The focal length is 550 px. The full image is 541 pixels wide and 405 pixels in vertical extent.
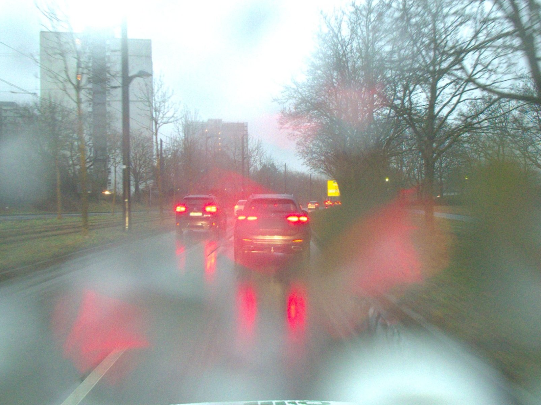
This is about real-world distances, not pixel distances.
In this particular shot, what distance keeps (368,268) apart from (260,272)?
2.52 meters

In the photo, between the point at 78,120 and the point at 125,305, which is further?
the point at 78,120

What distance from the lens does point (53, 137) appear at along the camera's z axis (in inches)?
1489

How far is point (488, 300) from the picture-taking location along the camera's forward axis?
725cm

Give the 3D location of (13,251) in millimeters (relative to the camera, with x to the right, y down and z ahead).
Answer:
(-6748, 1229, 14198)

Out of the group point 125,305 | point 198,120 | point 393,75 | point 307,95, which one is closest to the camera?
point 125,305

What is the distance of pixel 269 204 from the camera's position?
1229 centimetres

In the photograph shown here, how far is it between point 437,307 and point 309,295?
525 centimetres

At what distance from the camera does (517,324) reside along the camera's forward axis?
5856mm

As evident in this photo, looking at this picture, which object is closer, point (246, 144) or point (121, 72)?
point (246, 144)

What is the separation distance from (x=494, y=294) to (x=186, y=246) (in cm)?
1593

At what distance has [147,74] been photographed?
21.9m

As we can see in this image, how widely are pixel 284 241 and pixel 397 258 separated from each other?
97.5 inches

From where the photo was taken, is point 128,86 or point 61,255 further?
point 128,86

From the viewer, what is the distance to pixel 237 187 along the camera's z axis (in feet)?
40.9

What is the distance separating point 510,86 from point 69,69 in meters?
13.0

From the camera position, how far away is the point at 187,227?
22093 mm

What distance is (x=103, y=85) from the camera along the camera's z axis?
58.2ft

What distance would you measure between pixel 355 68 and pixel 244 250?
4797 millimetres

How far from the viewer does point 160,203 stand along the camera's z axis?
28.3 m

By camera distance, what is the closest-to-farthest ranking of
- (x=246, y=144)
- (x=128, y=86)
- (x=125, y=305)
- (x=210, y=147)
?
(x=125, y=305) → (x=246, y=144) → (x=128, y=86) → (x=210, y=147)

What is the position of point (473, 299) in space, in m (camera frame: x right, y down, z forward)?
(2.73, 1.24, 7.41)

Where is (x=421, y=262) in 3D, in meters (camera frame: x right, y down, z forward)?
(2.98, 1.14, 10.88)
